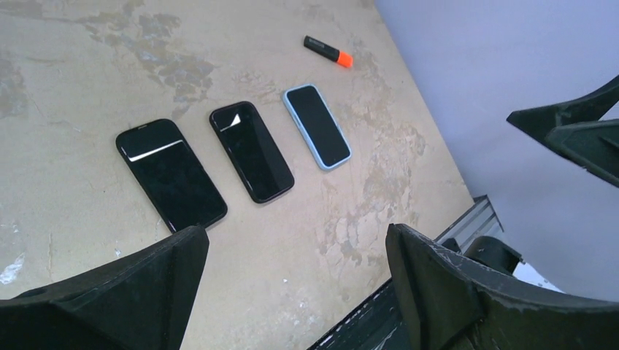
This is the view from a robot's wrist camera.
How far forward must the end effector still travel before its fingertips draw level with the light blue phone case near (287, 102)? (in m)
0.366 m
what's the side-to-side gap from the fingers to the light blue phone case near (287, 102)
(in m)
0.037 m to the left
